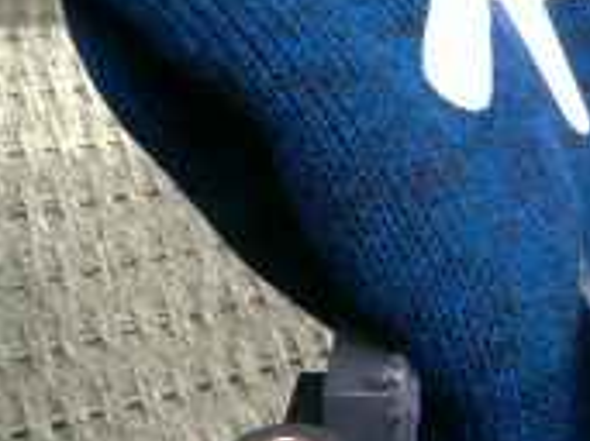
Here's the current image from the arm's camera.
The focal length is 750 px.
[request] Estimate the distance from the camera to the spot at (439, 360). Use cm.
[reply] 8.1
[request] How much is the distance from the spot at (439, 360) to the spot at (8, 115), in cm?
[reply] 24.3
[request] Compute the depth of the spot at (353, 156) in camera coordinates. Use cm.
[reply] 8.1
